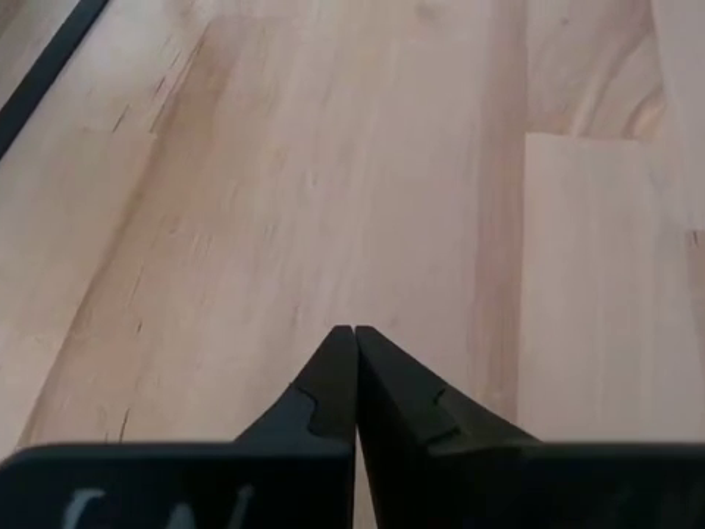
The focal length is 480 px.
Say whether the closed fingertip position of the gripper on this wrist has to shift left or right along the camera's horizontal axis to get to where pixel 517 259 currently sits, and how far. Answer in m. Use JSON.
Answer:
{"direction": "right", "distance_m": 0.050}

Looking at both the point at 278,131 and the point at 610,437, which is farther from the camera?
the point at 278,131

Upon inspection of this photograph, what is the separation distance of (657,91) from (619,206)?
5.5 cm

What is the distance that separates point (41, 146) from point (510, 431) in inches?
8.33

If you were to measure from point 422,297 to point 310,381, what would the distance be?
7.9 centimetres

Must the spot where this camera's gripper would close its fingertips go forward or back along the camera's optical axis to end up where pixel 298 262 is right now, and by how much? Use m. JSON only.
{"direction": "forward", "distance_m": 0.047}

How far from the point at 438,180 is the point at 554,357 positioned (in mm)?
69

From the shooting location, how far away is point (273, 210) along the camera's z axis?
167mm

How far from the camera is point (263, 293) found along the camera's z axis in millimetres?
152

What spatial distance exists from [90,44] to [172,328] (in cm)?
16.1

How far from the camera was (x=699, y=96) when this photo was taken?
178 mm

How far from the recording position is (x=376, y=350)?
0.09 meters

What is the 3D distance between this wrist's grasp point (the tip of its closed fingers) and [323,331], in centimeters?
3.7

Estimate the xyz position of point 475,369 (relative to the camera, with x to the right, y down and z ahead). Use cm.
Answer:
(3.4, 3.0, 13.7)

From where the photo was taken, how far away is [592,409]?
131 millimetres

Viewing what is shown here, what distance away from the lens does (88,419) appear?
136mm

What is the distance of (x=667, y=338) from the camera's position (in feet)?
0.45

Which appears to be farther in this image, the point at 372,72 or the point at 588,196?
the point at 372,72

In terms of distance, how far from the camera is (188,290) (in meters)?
0.15

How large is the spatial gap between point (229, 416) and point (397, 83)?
0.14 meters

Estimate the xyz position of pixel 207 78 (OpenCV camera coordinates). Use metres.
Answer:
(-0.063, -0.081, 0.202)

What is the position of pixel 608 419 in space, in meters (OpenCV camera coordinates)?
(0.067, 0.041, 0.129)

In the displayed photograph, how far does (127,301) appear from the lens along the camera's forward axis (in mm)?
154

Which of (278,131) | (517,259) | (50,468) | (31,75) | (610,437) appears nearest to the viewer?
(50,468)

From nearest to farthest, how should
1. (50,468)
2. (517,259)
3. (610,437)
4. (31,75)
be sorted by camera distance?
(50,468) → (610,437) → (517,259) → (31,75)

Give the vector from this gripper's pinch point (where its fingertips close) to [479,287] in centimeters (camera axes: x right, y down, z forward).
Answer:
(3.7, -1.3, 3.9)

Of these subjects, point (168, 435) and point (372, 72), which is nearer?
point (168, 435)
